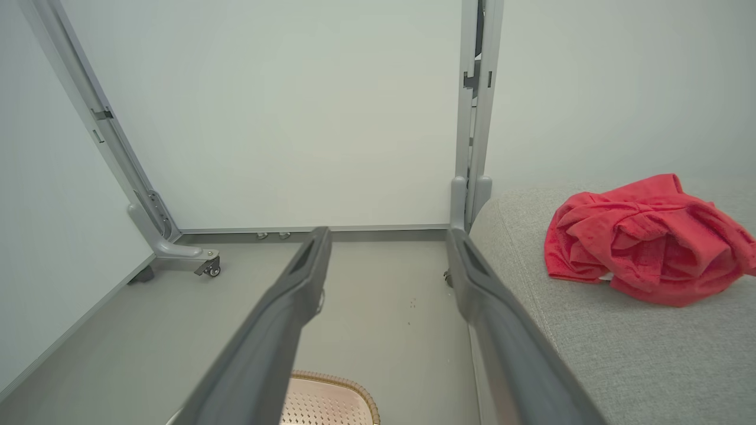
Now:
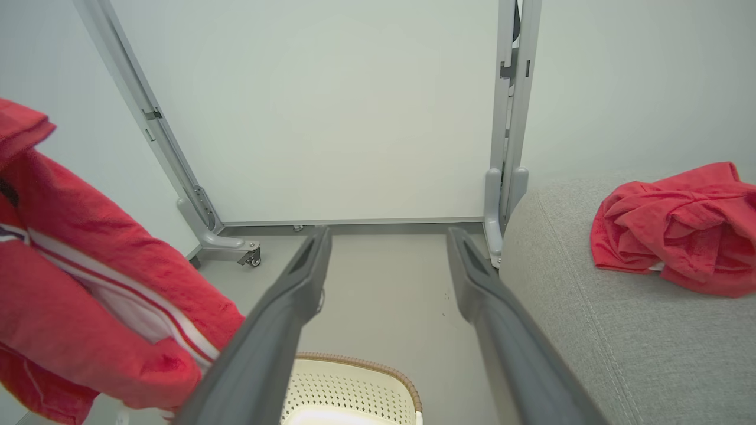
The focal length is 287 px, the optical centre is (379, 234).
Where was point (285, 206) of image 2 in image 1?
[248, 213]
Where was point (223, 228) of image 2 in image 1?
[180, 235]
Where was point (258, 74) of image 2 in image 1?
[217, 74]
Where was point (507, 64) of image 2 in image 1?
[469, 74]
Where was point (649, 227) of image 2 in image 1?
[597, 238]
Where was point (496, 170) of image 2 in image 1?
[461, 178]
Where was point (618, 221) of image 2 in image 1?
[569, 231]
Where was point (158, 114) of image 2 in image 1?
[109, 114]
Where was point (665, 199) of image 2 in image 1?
[612, 210]
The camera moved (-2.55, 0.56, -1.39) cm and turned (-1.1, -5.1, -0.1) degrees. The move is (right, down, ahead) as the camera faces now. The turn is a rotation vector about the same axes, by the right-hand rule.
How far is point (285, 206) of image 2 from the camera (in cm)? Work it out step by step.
Match in image 1: (248, 213)
Lens distortion: small
Corrected for the turn = (248, 213) rotated by (1.1, 5.1, 0.1) degrees = (278, 208)
Disparity in x = 278 - 285 = -7 px, too small to triangulate
Depth ≈ 103.6 cm
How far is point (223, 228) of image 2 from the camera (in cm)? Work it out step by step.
Match in image 1: (180, 235)
Lens distortion: small
Corrected for the turn = (180, 235) rotated by (1.1, 5.1, 0.1) degrees = (216, 229)
Disparity in x = 216 - 223 = -7 px, too small to triangulate
Depth ≈ 115.6 cm
